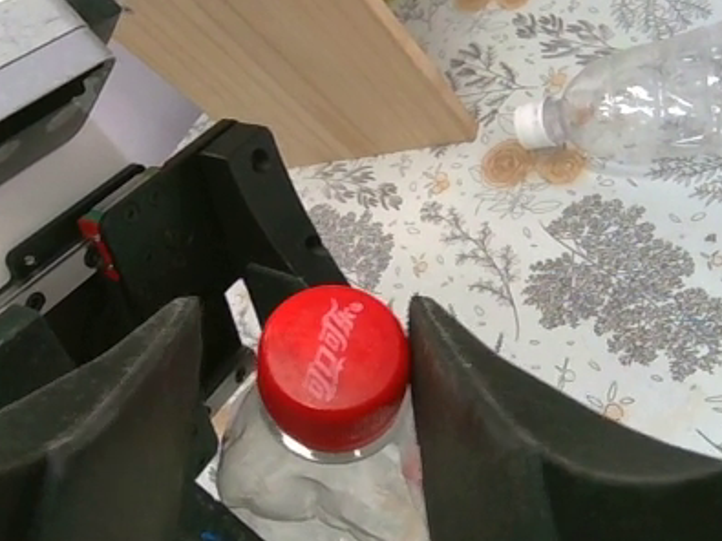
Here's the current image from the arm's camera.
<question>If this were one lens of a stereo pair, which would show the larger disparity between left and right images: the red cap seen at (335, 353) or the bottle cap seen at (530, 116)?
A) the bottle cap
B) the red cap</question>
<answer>B</answer>
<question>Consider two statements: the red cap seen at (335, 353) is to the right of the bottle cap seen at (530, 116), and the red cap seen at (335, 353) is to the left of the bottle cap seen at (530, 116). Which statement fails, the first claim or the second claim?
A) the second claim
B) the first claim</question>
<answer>B</answer>
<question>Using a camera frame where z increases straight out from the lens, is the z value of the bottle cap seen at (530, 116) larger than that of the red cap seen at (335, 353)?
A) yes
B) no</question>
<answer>A</answer>
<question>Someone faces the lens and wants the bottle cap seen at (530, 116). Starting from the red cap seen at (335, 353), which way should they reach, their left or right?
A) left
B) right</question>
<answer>A</answer>
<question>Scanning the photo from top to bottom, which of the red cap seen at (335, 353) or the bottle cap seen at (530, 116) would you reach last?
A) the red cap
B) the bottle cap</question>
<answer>A</answer>
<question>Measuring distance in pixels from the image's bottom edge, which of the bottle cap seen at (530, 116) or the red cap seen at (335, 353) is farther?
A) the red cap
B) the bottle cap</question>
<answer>B</answer>
